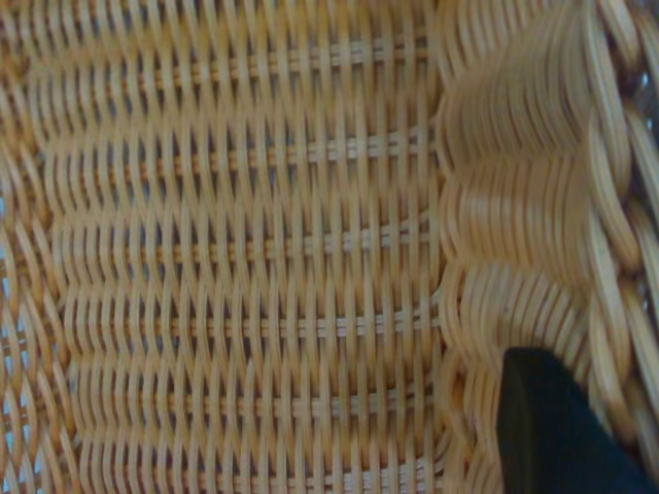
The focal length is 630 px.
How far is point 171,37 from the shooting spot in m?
0.20

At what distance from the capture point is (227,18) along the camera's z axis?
19.1 centimetres

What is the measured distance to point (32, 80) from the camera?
212 millimetres

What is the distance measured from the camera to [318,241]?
189 millimetres

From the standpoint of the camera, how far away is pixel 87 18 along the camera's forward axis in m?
0.20

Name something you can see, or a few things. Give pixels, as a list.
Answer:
- tan weave (238, 248)

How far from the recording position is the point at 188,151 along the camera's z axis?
197mm

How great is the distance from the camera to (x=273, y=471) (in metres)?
0.20
